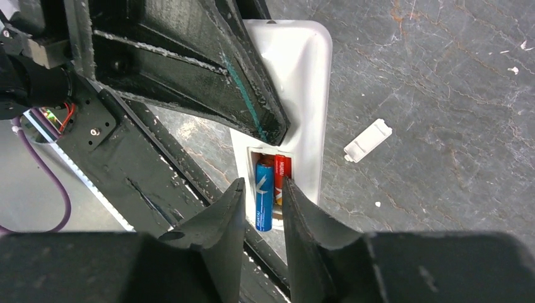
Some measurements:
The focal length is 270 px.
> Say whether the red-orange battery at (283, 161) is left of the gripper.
no
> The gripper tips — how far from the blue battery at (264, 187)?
Around 0.1 inches to the blue battery at (264, 187).
